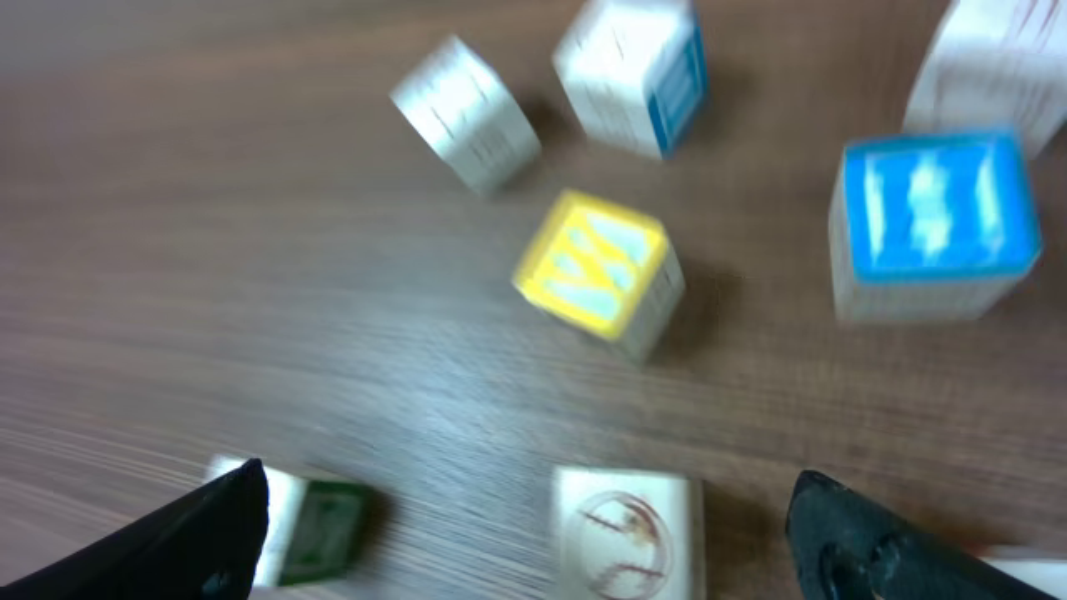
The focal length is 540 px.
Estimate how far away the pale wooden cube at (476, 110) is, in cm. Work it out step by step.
Physical size ~ 3.0 cm
Endpoints: (432, 149), (504, 87)
Size in the image = sqrt((504 - 432)**2 + (149 - 87)**2) = 95 px
Distance = focal length * physical size / size in the image = 540 * 3.0 / 95 = 17.1 cm
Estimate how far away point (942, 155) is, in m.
0.110
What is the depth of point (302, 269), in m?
0.216
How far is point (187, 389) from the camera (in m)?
0.218
